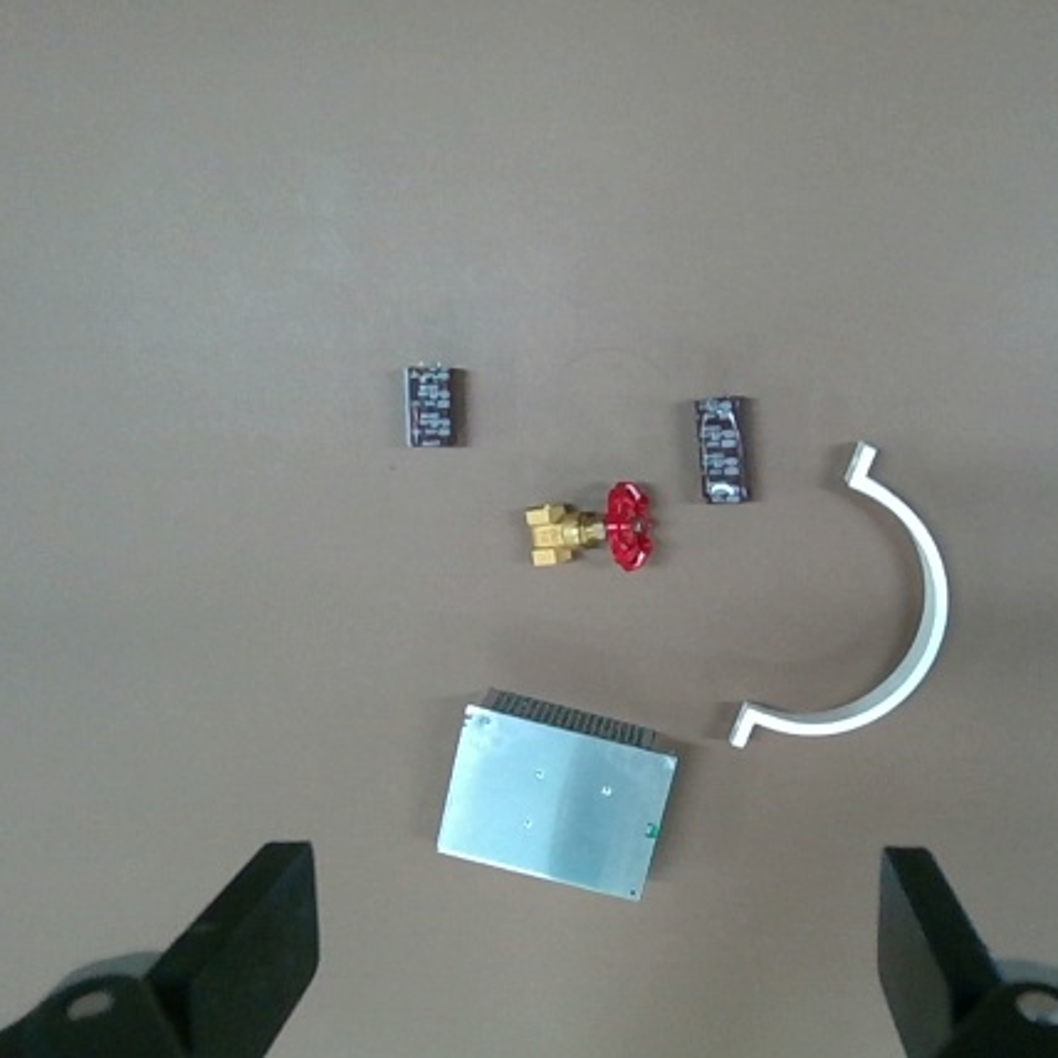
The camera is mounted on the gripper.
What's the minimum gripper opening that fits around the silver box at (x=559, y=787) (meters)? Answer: 0.126 m
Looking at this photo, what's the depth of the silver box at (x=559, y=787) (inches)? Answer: 22.7 in
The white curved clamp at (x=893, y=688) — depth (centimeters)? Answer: 57.5 cm
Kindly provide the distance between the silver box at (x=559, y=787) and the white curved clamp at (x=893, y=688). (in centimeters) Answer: 20.9 cm
